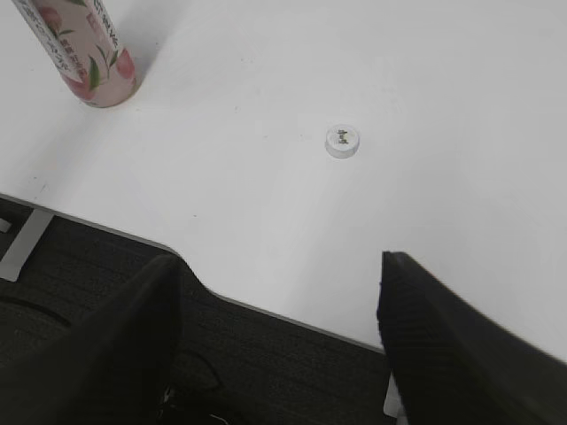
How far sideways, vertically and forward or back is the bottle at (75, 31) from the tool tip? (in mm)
left: 155 millimetres, up: 49 millimetres, forward: 270 millimetres
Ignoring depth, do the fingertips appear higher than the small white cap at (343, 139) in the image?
nope
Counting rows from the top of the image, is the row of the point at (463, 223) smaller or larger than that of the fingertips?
smaller
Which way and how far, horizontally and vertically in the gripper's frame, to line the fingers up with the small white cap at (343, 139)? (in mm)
right: 59 millimetres, down: 40 millimetres
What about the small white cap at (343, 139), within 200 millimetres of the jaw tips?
nope
